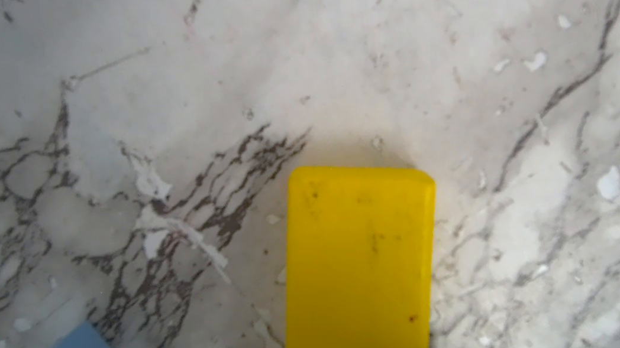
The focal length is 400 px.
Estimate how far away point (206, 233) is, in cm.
9.8
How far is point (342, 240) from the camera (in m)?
0.078
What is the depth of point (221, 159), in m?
0.096
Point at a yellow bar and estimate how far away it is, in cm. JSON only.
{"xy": [359, 226], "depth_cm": 7.7}
